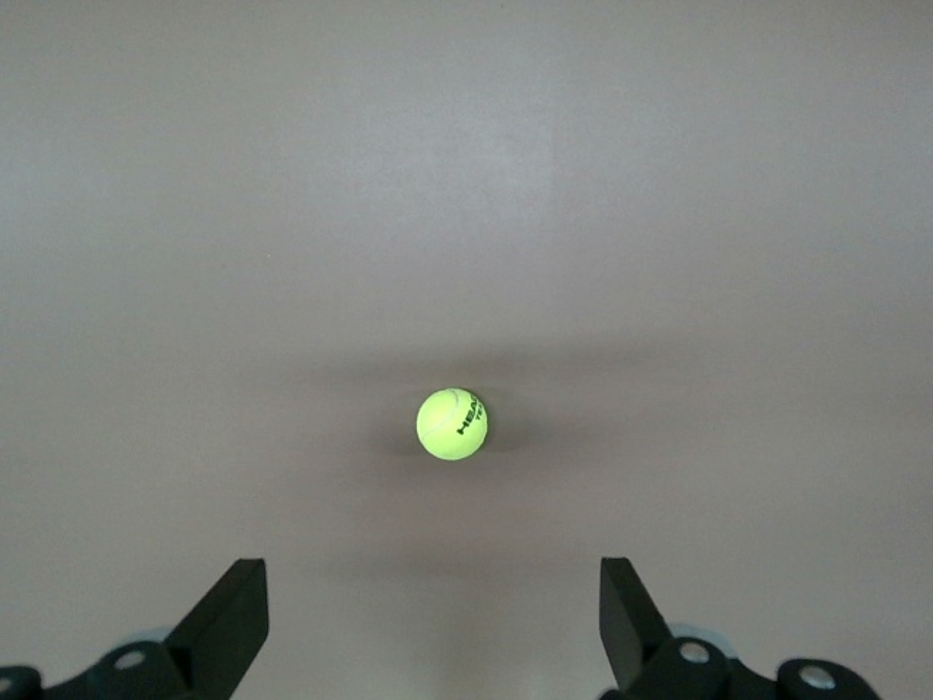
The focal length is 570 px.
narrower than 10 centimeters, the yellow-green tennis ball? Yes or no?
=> Yes
